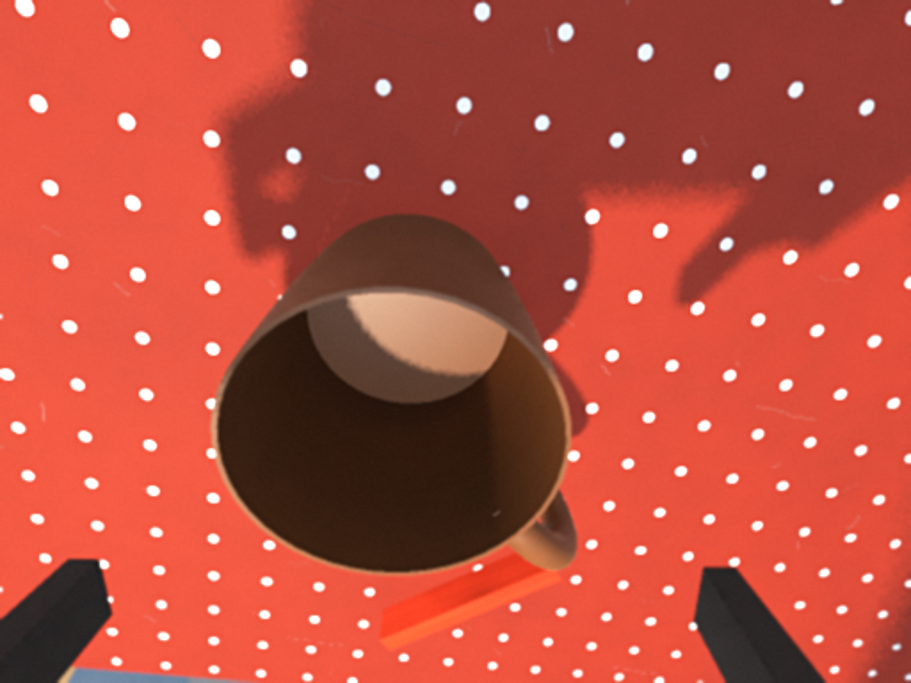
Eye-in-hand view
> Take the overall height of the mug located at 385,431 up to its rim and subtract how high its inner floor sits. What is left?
around 6.8cm
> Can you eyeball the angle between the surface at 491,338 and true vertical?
around 89 degrees
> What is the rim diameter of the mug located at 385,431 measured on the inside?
around 7.2cm
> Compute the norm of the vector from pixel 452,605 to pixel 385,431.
around 9.9cm
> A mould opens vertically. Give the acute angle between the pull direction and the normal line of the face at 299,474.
around 89 degrees
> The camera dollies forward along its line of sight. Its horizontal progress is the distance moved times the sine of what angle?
around 27 degrees
